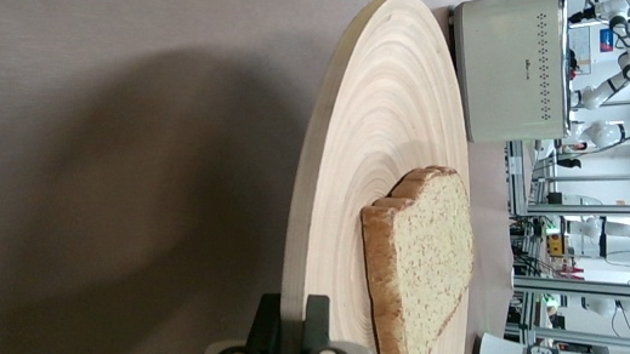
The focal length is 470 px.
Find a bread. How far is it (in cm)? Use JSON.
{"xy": [418, 233], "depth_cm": 27.3}
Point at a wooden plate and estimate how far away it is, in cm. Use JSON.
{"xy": [387, 109], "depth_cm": 25.9}
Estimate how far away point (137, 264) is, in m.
0.209
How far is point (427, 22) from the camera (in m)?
0.276
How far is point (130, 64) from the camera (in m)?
0.208
